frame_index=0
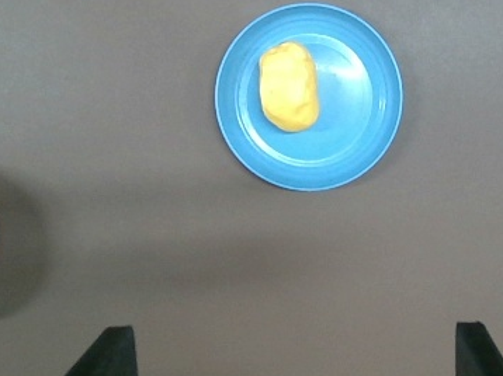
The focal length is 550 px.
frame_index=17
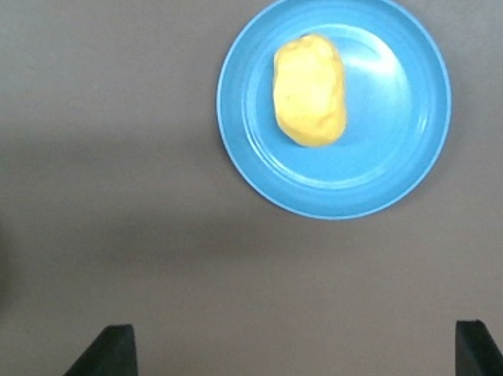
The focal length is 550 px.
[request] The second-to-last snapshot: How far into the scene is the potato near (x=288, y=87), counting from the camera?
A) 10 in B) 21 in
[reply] B
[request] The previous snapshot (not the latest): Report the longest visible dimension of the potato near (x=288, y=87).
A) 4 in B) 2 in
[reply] A
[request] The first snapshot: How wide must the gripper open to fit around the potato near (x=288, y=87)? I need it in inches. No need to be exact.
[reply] 2 in
